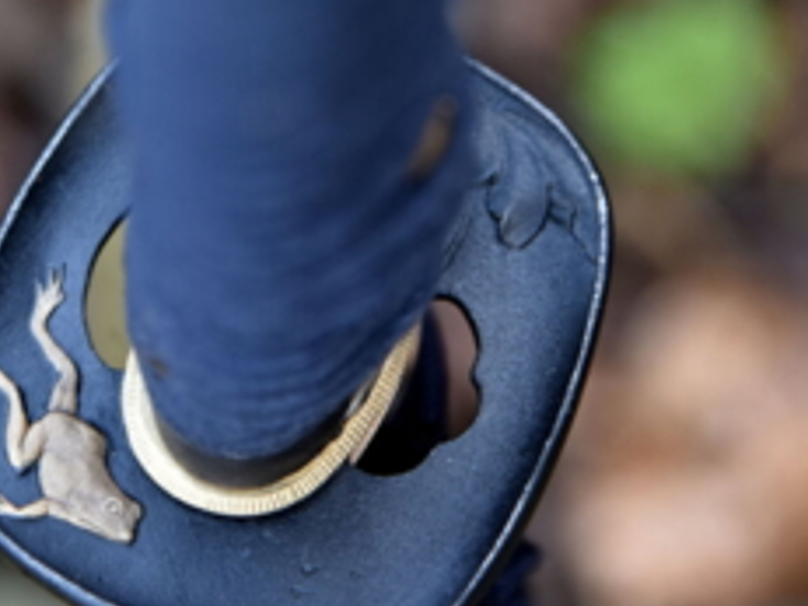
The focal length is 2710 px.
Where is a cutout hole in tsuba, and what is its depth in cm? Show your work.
Location: (407, 415)
Edges: (390, 474), (470, 320)
Size in pixels = sqrt((470 - 390)^2 + (474 - 320)^2) = 174 px
True size: about 2.0 cm
Depth = focal length * true size / size in pixels = 2710 * 2.0 / 174 = 31.1 cm
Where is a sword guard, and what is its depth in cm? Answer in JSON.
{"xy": [355, 527], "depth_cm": 30.8}
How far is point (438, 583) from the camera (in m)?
0.302
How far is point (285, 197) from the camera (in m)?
0.250
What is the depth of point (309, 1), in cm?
23.3
